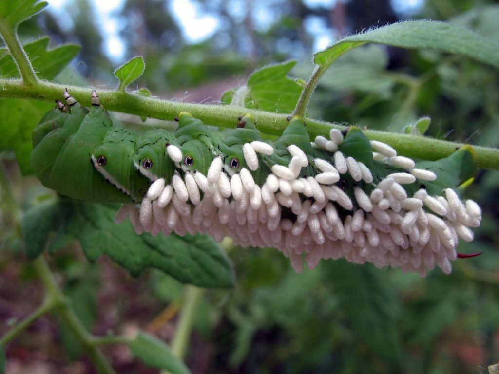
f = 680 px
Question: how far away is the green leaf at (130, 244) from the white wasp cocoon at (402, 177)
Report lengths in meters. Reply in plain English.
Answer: The distance is about 0.043 m.

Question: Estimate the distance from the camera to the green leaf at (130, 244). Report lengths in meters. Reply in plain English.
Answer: Estimated at 0.106 m.

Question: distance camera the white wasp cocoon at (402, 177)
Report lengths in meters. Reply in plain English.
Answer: It's roughly 0.095 m from the lens.

